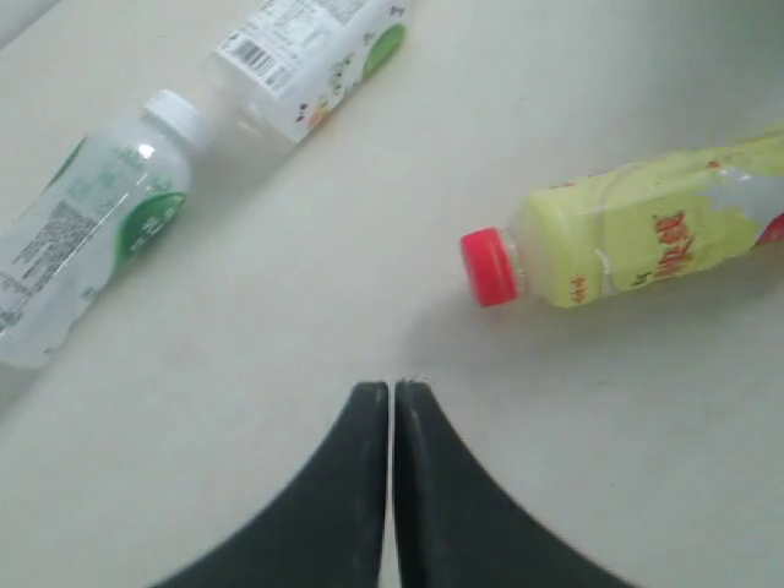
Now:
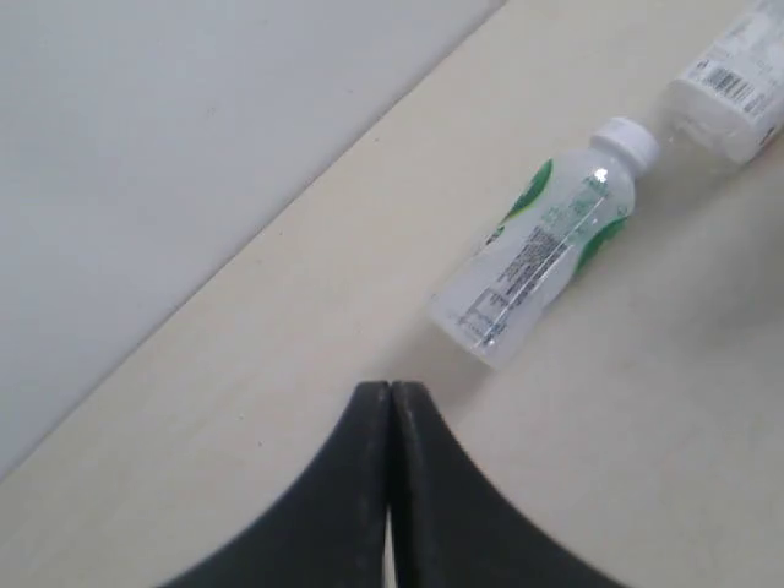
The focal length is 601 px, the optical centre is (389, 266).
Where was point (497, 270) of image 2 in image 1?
[14, 251]
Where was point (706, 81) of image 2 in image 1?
[235, 53]
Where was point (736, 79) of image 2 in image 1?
[261, 51]
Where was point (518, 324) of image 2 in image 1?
[46, 313]
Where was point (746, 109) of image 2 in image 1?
[268, 82]
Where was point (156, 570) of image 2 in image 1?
out of view
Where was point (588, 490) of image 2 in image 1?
[136, 493]
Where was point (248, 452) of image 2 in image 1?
out of view
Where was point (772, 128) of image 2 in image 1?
[301, 103]
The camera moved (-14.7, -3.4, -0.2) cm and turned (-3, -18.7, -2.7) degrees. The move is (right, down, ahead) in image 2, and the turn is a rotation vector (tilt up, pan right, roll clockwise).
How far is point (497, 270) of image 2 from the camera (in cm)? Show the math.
In image 1: (14, 251)
Lens distortion: small
Corrected for the turn = (14, 251) rotated by (3, 18.7, 2.7) degrees = (248, 212)
Parallax in x = 248 - 497 = -249 px
Pixels from centre = 248 - 389 = -141 px
Depth = (focal length * move right - pixels from centre * move ahead) / parallax = (601 * (-14.7) - (-141) * (-0.2)) / (-249) = (-8834.7 - 28.2) / (-249) = -8862.9 / (-249) = 35.6 cm
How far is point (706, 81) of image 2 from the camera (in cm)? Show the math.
In image 1: (235, 53)
Lens distortion: small
Corrected for the turn = (235, 53) rotated by (3, 18.7, 2.7) degrees = (444, 20)
Parallax in x = 444 - 706 = -262 px
Pixels from centre = 444 - 389 = 55 px
Depth = (focal length * move right - pixels from centre * move ahead) / parallax = (601 * (-14.7) - 55 * (-0.2)) / (-262) = (-8834.7 - (-11)) / (-262) = -8823.7 / (-262) = 33.7 cm
